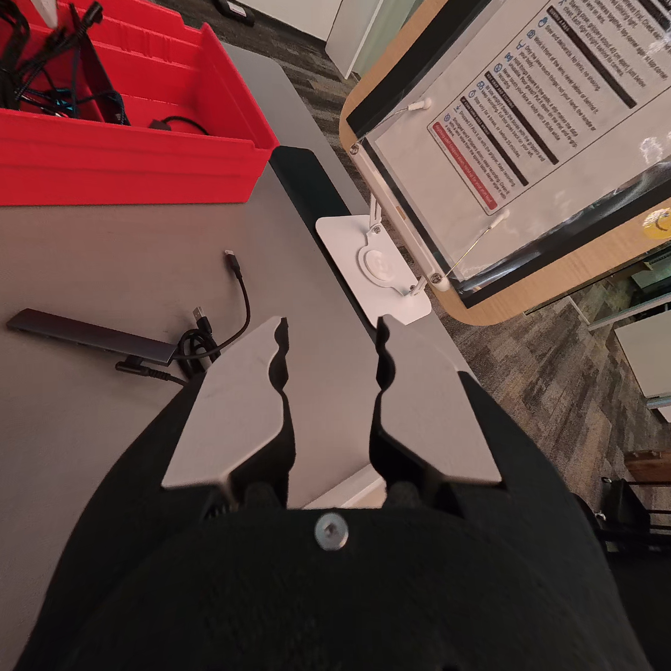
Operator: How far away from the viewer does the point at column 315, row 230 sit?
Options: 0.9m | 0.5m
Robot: 0.5m
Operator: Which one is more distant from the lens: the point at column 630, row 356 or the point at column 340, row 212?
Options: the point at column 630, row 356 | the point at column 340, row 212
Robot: the point at column 630, row 356
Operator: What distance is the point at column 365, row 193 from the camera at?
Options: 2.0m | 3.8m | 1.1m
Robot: 2.0m
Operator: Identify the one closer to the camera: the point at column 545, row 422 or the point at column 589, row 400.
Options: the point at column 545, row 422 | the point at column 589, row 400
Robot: the point at column 545, row 422
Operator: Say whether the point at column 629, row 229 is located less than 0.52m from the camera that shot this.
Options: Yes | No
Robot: Yes
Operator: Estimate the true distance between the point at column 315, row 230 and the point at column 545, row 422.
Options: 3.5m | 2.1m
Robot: 2.1m
